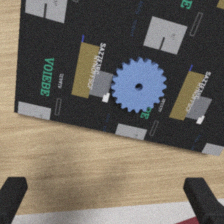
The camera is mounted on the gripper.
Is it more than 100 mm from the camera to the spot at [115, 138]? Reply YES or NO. YES
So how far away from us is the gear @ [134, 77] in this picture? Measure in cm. about 18.0 cm
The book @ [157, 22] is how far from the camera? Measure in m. about 0.173 m
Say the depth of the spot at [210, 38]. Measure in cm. about 18.1 cm
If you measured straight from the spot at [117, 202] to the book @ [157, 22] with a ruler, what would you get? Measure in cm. about 24.0 cm
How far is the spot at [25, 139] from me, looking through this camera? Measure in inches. about 9.0 in
